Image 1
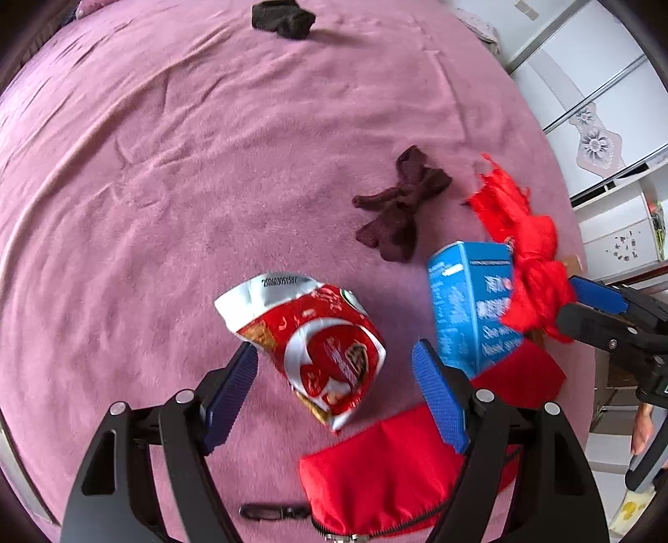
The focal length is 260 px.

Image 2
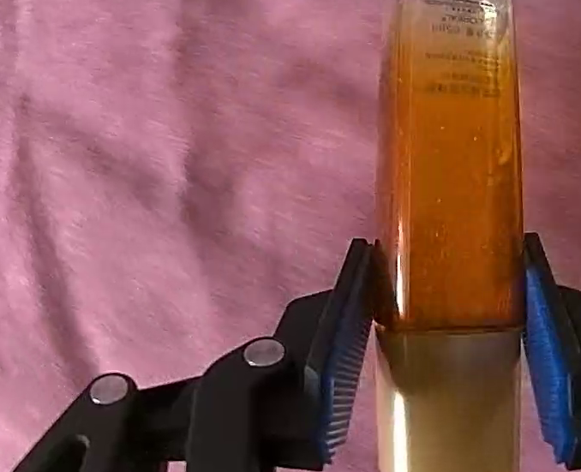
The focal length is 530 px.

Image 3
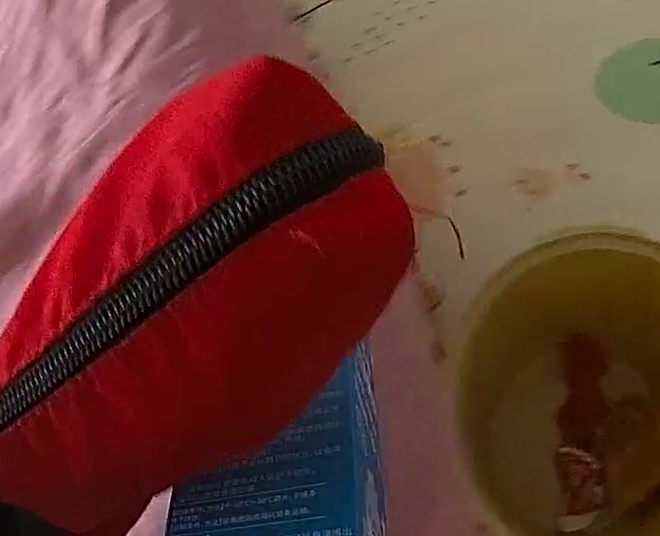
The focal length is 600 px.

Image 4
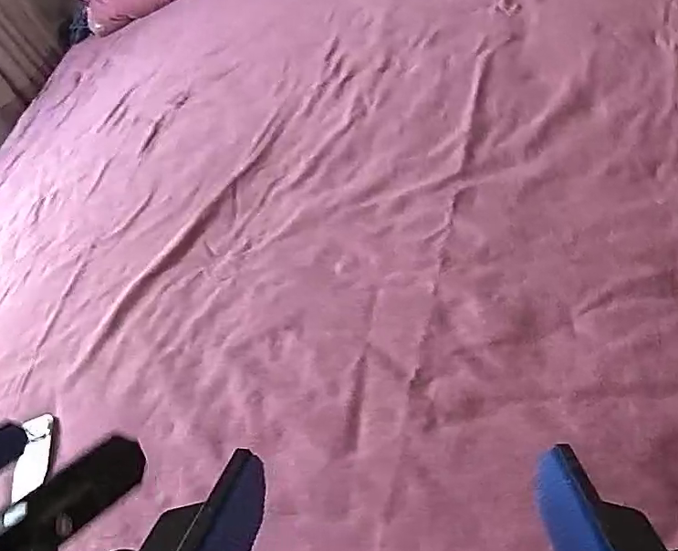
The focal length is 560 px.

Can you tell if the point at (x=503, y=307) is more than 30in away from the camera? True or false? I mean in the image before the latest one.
false

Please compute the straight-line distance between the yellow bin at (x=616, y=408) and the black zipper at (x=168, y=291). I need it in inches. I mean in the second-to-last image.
25.5in

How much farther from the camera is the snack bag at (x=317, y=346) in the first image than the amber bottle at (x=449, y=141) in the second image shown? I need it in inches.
0.8in

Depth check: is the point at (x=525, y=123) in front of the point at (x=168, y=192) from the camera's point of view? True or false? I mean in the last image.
true

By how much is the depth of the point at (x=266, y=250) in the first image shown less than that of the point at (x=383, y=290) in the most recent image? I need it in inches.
15.9in

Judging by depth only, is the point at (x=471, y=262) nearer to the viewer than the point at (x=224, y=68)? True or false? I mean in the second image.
true

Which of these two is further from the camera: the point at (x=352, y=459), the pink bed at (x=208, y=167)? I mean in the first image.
the pink bed at (x=208, y=167)

